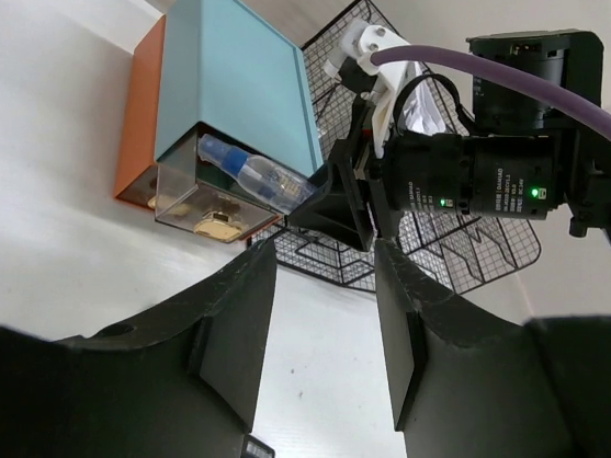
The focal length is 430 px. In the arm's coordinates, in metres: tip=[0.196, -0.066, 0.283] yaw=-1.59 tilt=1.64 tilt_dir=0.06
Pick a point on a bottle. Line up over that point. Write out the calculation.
Bottle: pixel (271, 183)
Spot straight below the gripper: (10, 428)
Offset right in the image ~ 0.053 m
Offset up in the image ~ 0.157 m
Image right, in the arm's axes = (cos(yaw), sin(yaw)) = (cos(-1.59), sin(-1.59)) = (-0.019, -1.000)
Image up, in the arm's axes = (-sin(yaw), cos(yaw)) = (1.000, -0.019)
Move = offset right * image right + offset up * image up = 0.053 * (-0.019, -1.000) + 0.157 * (1.000, -0.019) = (0.156, -0.056) m
Target = tip + move = (0.196, -0.066) + (0.156, -0.056) = (0.352, -0.122) m
Length of the move = sqrt(0.156**2 + (-0.056)**2) = 0.166 m
Lined up already (within 0.02 m)? 0.166 >= 0.02, so no
